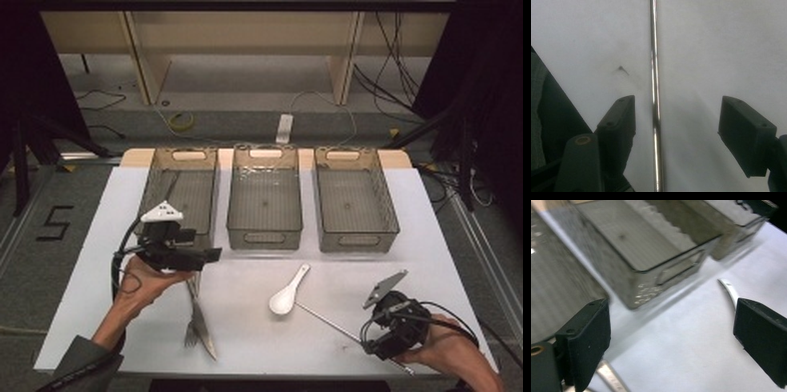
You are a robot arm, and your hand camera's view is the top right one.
Measured from the camera, the chopstick at x=653, y=80 is 13.0 cm away.
The front-to-back separation from the surface at x=599, y=129 back to the surface at x=783, y=97 is 5.4 cm.
The image puts the surface at x=628, y=40 at a depth of 13.0 cm.
As far as I can tell, the surface at x=765, y=43 is 12.6 cm from the camera.
